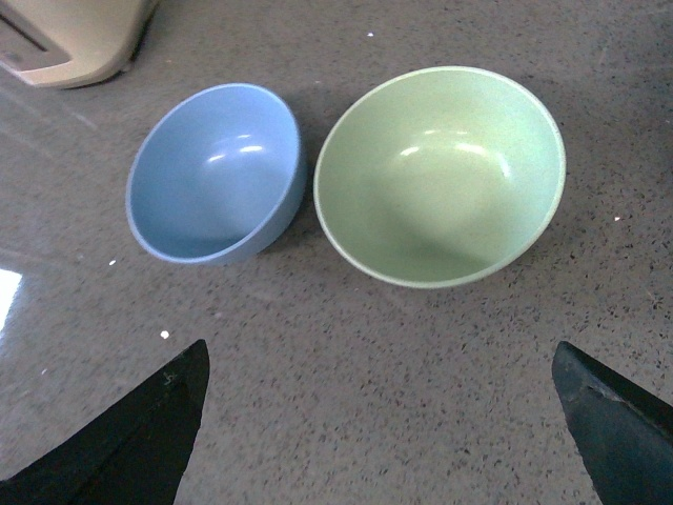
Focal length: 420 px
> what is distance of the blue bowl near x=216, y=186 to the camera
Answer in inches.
12.9 in or so.
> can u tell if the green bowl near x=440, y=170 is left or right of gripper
Right, judging by the image.
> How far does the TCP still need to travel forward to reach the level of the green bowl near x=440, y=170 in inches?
7.6 in along the approach axis.
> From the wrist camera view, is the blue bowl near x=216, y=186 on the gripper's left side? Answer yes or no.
yes
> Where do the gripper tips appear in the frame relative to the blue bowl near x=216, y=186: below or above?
In the frame, the gripper tips are below the blue bowl near x=216, y=186.
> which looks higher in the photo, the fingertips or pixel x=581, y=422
In the photo, the fingertips appear higher than pixel x=581, y=422.
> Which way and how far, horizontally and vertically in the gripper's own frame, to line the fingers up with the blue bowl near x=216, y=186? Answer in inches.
Move 4.1 in to the left and 1.8 in down.
